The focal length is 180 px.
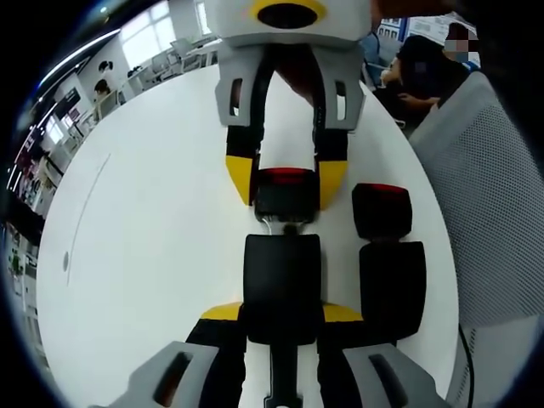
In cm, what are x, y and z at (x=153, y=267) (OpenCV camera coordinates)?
(-12.9, 5.1, 14.6)

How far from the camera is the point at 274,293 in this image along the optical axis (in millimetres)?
105

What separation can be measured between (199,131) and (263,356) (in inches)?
11.30

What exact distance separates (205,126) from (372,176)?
0.242 meters

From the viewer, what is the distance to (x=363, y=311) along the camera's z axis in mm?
106

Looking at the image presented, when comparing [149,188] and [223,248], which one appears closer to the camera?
[223,248]

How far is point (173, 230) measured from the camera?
0.162m

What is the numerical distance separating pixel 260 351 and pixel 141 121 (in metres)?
0.475

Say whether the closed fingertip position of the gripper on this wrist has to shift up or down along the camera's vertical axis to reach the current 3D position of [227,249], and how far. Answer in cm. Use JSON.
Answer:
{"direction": "up", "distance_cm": 3.0}

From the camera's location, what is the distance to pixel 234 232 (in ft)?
0.524

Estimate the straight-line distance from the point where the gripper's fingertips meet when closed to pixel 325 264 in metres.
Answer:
0.048

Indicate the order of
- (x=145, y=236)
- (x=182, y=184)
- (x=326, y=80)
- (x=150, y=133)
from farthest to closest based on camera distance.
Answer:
1. (x=150, y=133)
2. (x=182, y=184)
3. (x=145, y=236)
4. (x=326, y=80)

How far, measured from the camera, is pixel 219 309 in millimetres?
91

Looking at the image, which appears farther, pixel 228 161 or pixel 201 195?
pixel 201 195

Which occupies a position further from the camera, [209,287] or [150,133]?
[150,133]

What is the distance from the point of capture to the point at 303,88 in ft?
0.396

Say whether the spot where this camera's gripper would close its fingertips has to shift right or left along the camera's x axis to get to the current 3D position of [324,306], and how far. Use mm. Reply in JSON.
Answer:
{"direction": "right", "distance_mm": 23}

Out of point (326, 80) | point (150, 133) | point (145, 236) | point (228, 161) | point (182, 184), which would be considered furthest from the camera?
point (150, 133)

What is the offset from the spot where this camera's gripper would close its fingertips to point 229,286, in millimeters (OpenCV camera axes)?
(-46, 0, 24)

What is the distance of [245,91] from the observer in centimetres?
10.7

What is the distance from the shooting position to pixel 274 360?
9.1 centimetres

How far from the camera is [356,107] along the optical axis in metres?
0.098

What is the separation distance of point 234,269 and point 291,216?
0.216ft

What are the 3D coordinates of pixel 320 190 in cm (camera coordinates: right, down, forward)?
(3.3, -2.2, 14.5)

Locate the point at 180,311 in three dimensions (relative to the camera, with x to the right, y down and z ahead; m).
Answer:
(-0.090, 0.085, 0.129)

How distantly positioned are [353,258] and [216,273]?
0.389 feet

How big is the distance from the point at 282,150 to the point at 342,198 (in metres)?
0.089
